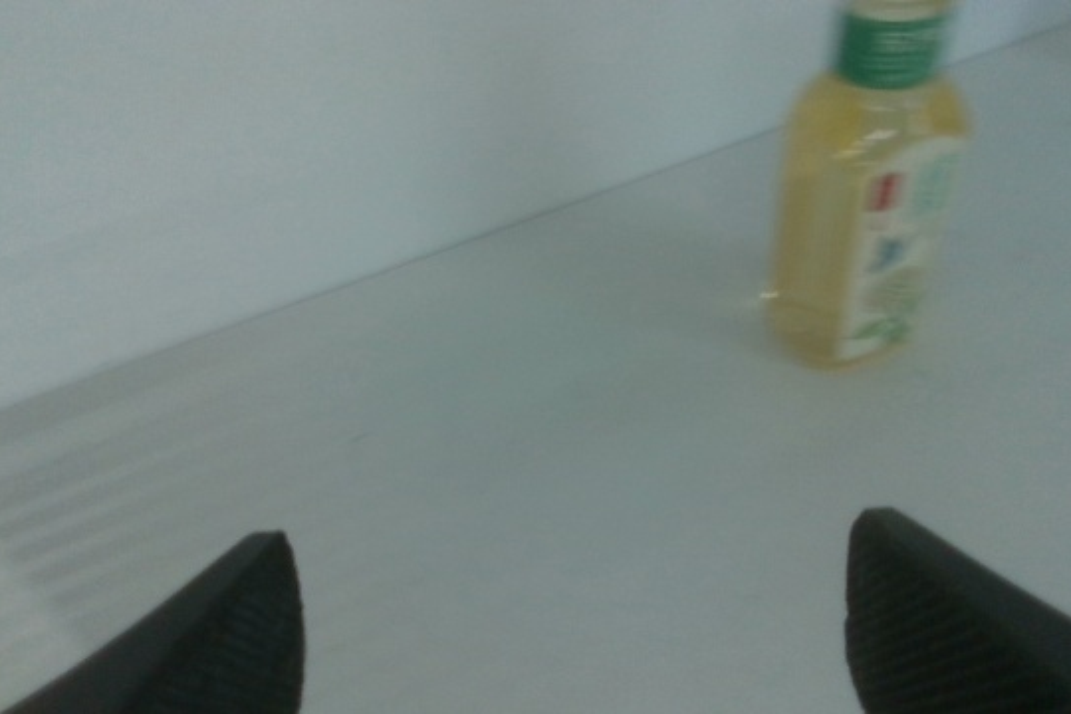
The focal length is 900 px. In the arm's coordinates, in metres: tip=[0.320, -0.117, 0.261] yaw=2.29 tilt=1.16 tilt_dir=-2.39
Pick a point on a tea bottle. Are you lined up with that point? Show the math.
Tea bottle: pixel (873, 199)
Going straight down, the gripper lands: below the picture
Gap right in the picture ≈ 0.116 m
Gap up in the picture ≈ 0.234 m
Picture right, in the arm's axes = (cos(yaw), sin(yaw)) = (cos(2.29), sin(2.29)) = (-0.659, 0.752)
Picture up, in the arm's axes = (-sin(yaw), cos(yaw)) = (-0.752, -0.659)
Move = gap right · picture right + gap up · picture up = 0.116 · (-0.659, 0.752) + 0.234 · (-0.752, -0.659) = (-0.252, -0.067) m
Goal = tip + move = (0.320, -0.117) + (-0.252, -0.067) = (0.068, -0.184) m
Distance to move = √((-0.252)² + (-0.067)²) = 0.261 m
Lined up (within 0.02 m)? 0.261 ≥ 0.02, so no
